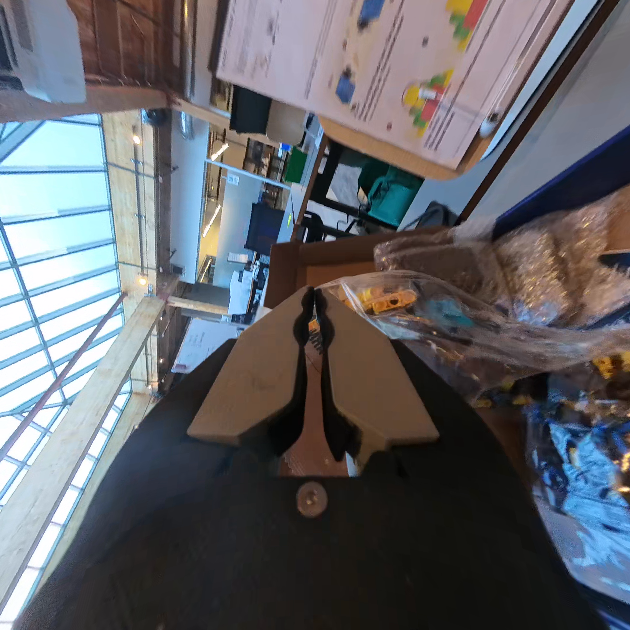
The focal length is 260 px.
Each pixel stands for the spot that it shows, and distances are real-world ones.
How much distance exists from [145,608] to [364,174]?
2202mm

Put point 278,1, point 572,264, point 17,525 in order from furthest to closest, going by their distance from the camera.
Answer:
point 17,525 > point 278,1 > point 572,264

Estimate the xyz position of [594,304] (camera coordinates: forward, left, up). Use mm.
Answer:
(228, -241, 9)

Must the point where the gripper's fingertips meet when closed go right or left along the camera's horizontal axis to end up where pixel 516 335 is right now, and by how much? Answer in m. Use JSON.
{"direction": "right", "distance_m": 0.149}

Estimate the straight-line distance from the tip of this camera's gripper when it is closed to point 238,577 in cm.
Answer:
12.5

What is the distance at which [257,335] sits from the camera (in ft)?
0.32

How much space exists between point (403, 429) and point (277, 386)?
3.6 cm

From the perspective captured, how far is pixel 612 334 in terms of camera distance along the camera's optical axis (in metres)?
0.20

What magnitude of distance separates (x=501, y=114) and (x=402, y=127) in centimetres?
10.9

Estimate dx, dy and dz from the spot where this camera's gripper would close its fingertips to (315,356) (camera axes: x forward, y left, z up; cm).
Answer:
(18.0, 0.0, -6.8)

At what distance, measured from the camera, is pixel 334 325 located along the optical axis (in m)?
0.10

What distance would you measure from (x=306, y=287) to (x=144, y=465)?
92mm

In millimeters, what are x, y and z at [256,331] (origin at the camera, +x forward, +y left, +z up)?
(99, 22, -6)

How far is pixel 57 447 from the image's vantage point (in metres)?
4.30

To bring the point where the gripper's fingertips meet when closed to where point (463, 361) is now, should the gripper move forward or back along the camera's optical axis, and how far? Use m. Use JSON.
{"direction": "forward", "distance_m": 0.031}

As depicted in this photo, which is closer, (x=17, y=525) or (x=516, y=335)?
(x=516, y=335)

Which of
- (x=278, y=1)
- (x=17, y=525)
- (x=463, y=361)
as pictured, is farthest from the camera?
(x=17, y=525)

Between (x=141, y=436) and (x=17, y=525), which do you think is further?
(x=17, y=525)

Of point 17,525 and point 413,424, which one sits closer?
point 413,424

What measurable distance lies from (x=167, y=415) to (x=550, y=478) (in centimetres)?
28.2

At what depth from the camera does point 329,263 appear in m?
0.39

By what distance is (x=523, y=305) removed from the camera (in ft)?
0.85

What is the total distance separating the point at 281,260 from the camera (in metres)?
0.38

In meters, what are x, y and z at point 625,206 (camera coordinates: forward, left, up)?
(0.234, -0.275, 0.096)

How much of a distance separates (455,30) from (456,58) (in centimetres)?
2.5

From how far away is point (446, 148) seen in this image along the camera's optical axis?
339 mm

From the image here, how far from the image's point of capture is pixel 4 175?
14.040ft
